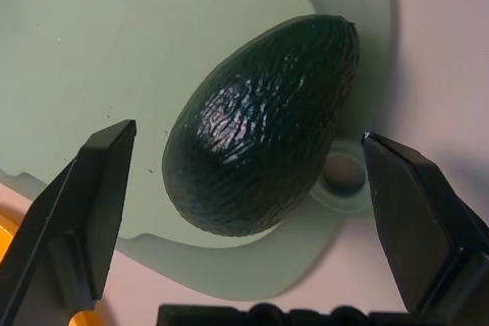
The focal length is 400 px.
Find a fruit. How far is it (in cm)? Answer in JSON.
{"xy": [251, 138], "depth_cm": 12.5}
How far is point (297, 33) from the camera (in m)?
0.13
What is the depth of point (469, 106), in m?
0.14
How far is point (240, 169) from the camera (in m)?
0.13
